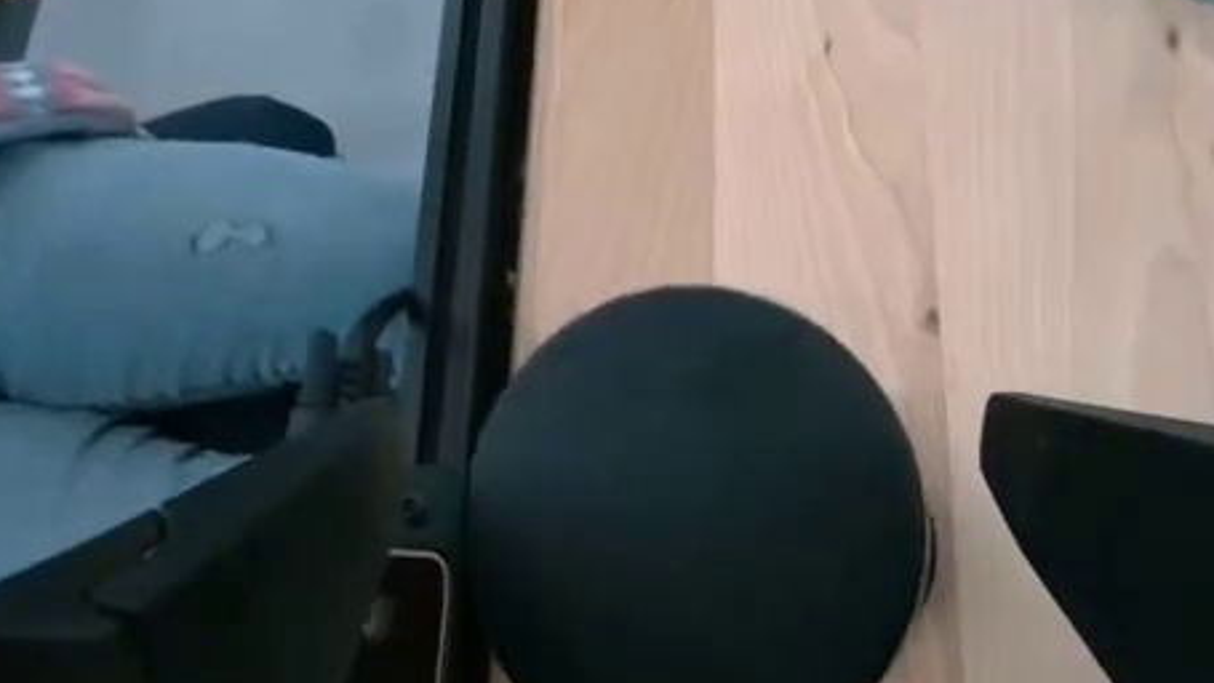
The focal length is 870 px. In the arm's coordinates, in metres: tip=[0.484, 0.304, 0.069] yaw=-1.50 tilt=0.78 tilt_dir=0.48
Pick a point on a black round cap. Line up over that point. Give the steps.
Black round cap: at (700, 532)
Going straight down, the gripper lands at: (707, 437)
Gap right in the picture ≈ 0.005 m
Gap up in the picture ≈ -0.013 m
Picture right, in the arm's axes = (cos(yaw), sin(yaw)) = (cos(-1.50), sin(-1.50)) = (0.071, -0.997)
Picture up, in the arm's axes = (-sin(yaw), cos(yaw)) = (0.997, 0.071)
Move = gap right · picture right + gap up · picture up = 0.005 · (0.071, -0.997) + (-0.013) · (0.997, 0.071) = (-0.013, -0.006) m
New position = tip + move = (0.484, 0.304) + (-0.013, -0.006) = (0.471, 0.298) m
Distance to move = √((-0.013)² + (-0.006)²) = 0.014 m
Already lined up (within 0.02 m)? 0.014 < 0.02, so yes
